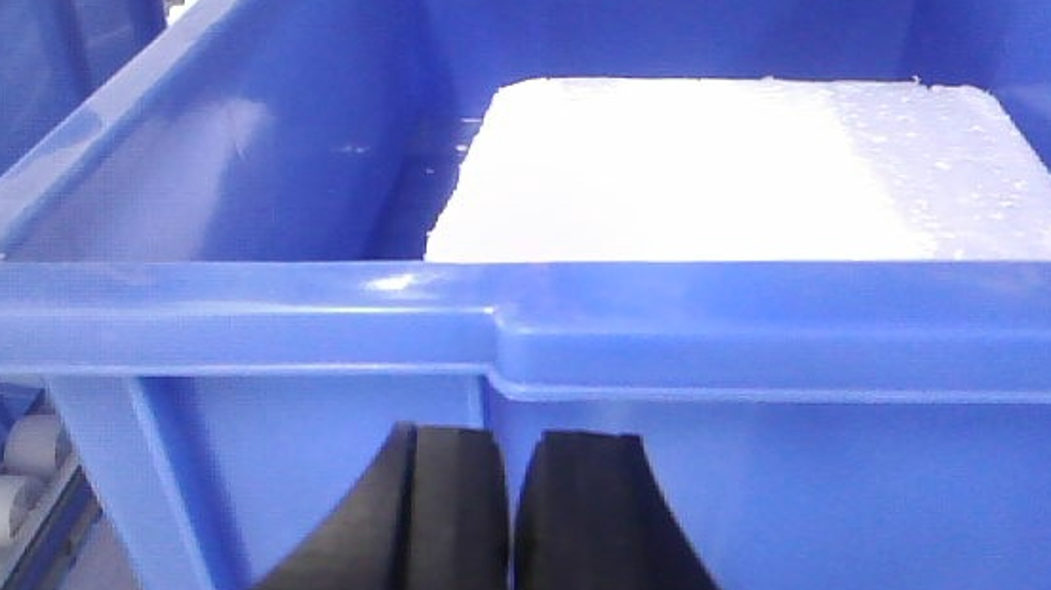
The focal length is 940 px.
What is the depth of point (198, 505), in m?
0.21
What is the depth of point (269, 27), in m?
0.33
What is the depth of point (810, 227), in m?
0.36
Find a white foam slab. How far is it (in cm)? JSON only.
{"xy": [758, 168], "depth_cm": 40.1}
